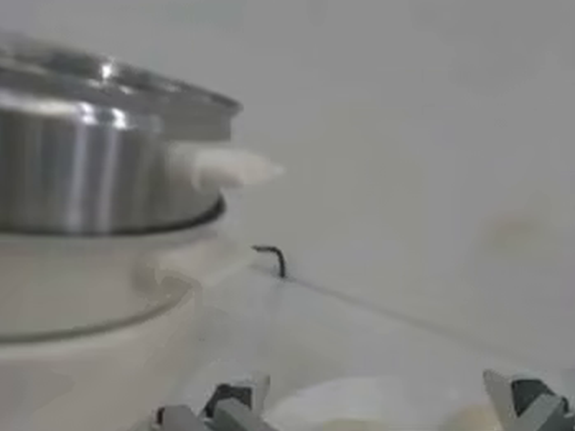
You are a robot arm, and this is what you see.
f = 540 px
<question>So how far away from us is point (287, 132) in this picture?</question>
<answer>0.679 m</answer>
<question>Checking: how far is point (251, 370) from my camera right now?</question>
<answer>0.459 m</answer>
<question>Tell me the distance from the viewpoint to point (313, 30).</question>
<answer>0.658 m</answer>
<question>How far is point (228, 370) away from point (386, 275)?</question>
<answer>0.271 m</answer>
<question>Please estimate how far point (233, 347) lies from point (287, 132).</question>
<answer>0.297 m</answer>
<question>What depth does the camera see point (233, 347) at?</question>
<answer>0.483 m</answer>
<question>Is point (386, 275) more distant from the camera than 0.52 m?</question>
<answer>yes</answer>
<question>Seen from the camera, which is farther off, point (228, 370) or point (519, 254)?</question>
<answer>point (519, 254)</answer>
